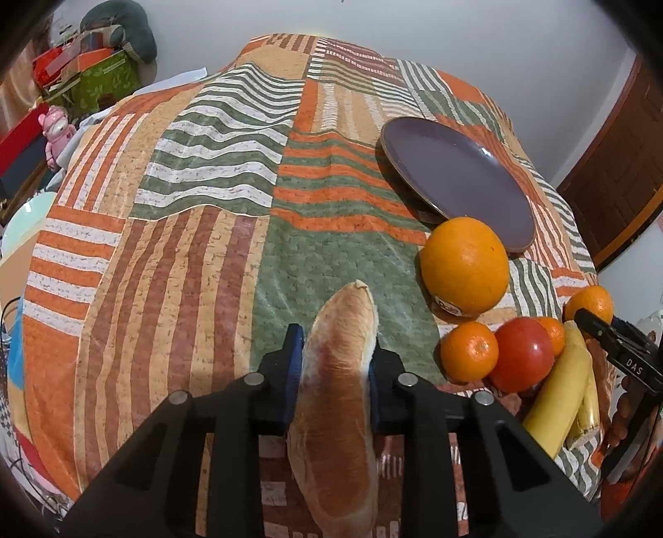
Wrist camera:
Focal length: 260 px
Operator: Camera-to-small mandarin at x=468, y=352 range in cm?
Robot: 11.2
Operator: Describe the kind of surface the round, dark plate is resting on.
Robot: It is resting on a patterned cloth with striped patches in orange, green, brown and white.
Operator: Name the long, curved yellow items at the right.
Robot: They are bananas.
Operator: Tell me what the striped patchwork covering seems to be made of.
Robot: It seems to be made of fabric.
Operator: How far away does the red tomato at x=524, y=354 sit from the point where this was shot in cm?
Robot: 10.6
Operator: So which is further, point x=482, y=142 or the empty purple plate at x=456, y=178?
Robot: point x=482, y=142
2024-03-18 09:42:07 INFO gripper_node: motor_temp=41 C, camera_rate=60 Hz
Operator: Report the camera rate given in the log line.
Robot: The camera rate is 60 Hz.
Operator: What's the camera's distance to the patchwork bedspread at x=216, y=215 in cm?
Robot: 14.0
